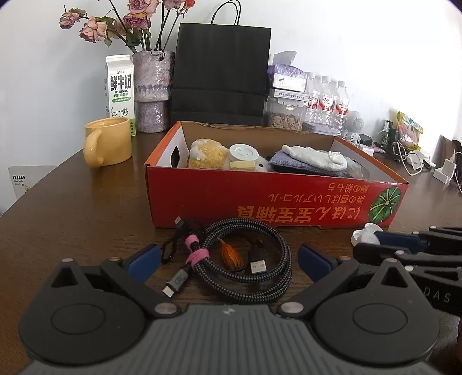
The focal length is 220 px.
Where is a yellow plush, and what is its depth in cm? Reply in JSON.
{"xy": [209, 154], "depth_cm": 28.0}
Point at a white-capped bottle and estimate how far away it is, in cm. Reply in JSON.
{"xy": [326, 97], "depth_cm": 61.5}
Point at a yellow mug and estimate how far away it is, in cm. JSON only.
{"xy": [108, 137], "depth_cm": 33.3}
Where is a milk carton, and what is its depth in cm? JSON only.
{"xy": [119, 65], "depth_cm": 43.3}
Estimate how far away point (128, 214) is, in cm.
24.0
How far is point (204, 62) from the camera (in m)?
0.50
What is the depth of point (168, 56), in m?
0.49
